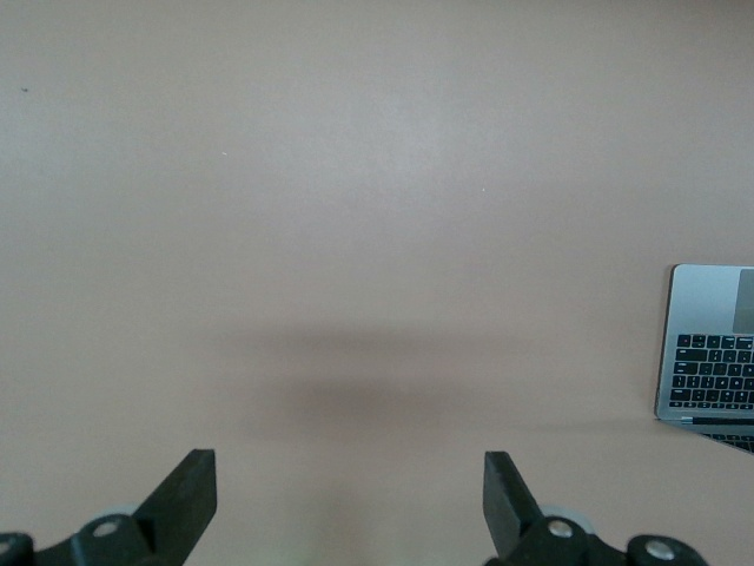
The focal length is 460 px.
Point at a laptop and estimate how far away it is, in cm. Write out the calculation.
Location: (705, 386)
Opposite edges: (704, 265), (704, 434)
Size in the image = 434 - 265 = 169 px
True size ~ 22.8 cm
Depth = focal length * true size / size in the image = 460 * 22.8 / 169 = 62.1 cm
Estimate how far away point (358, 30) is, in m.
0.551
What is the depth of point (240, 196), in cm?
58.0
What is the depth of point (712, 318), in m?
0.589
